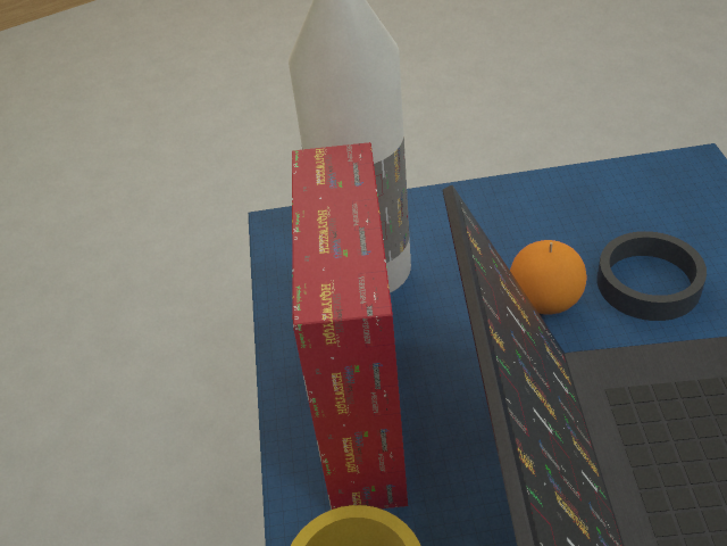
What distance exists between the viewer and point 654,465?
621 millimetres

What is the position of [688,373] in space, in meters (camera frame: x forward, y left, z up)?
(0.679, -0.267, -0.082)

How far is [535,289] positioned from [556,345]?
5.9 centimetres

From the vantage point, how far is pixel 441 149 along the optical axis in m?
2.122

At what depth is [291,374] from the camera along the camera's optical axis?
72.7 centimetres

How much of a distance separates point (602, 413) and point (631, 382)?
1.61 inches

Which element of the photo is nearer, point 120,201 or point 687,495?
point 687,495

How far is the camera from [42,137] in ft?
7.585

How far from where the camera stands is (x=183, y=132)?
89.45 inches

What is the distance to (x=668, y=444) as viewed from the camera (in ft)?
2.075

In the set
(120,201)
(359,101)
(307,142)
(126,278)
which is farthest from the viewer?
(120,201)

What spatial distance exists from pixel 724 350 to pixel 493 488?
0.766 feet

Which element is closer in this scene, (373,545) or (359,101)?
(373,545)

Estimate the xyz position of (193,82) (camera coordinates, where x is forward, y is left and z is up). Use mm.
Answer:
(2456, 504, 565)

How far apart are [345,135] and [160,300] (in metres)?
1.244

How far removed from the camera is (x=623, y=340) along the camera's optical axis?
2.377 ft

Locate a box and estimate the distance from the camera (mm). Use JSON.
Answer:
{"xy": [347, 325], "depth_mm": 481}

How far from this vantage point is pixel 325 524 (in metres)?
0.569
